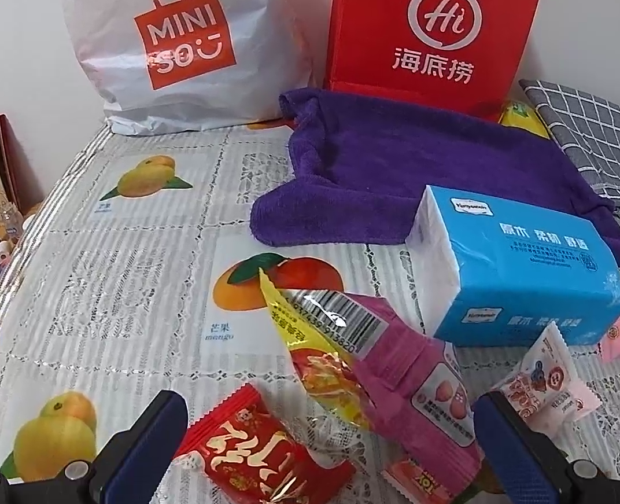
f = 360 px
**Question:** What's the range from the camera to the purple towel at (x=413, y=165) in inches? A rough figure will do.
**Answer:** 13

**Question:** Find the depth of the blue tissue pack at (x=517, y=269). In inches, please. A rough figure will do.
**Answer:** 7

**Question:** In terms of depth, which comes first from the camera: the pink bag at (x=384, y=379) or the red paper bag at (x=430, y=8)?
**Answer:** pink bag

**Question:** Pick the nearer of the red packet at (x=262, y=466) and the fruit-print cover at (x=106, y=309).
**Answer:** red packet

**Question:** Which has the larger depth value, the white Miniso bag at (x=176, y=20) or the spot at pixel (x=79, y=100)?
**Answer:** spot at pixel (x=79, y=100)

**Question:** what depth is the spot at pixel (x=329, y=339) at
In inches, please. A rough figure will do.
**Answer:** 5

